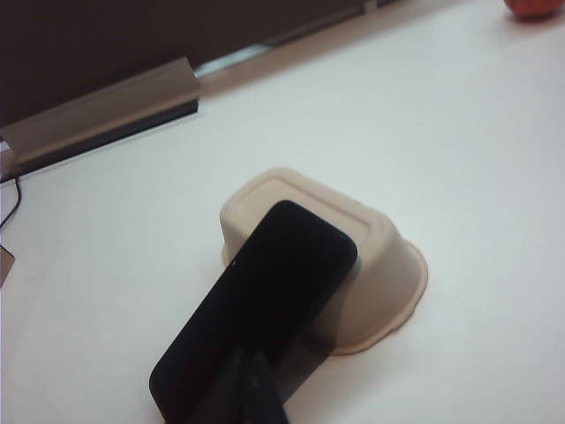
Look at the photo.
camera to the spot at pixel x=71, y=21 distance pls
25.5 inches or so.
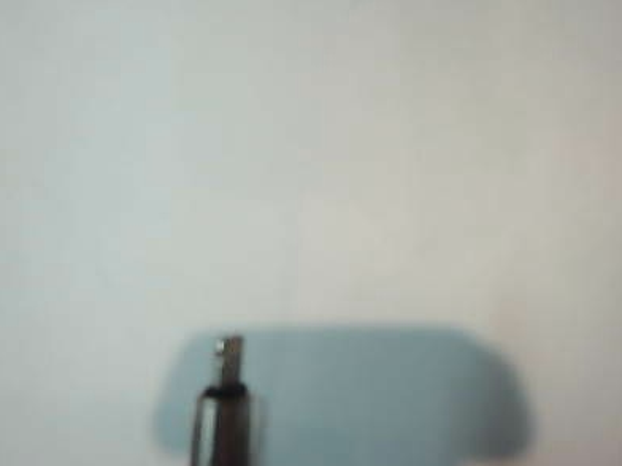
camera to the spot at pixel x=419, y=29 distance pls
6.7 inches or so.
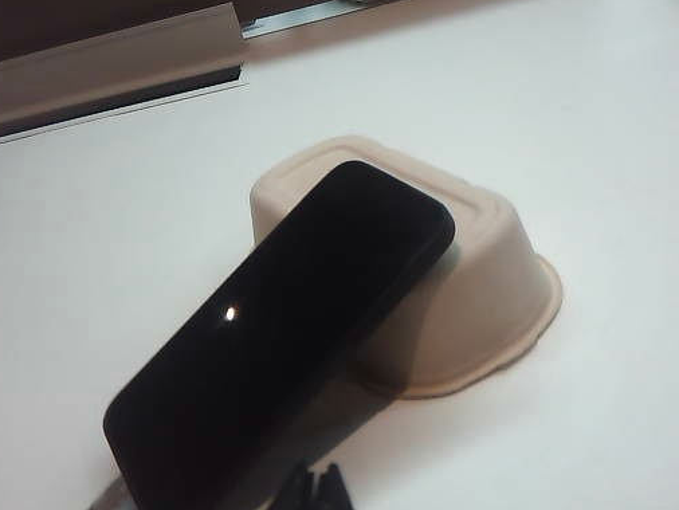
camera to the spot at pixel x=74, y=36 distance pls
29.6 inches or so.
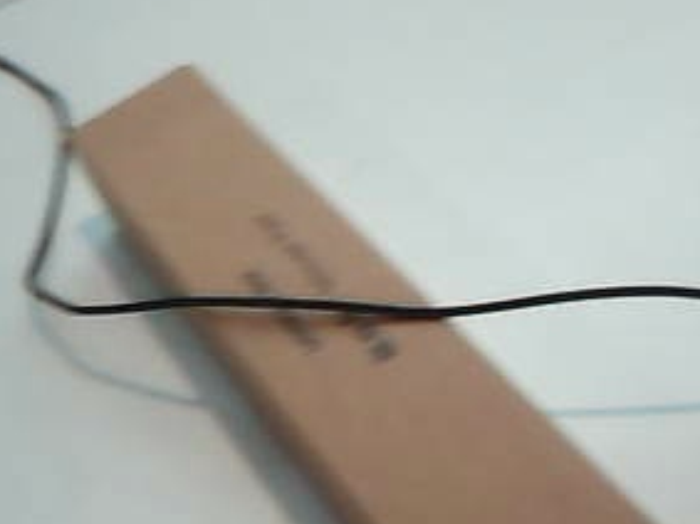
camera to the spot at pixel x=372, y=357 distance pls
15.0 inches or so.
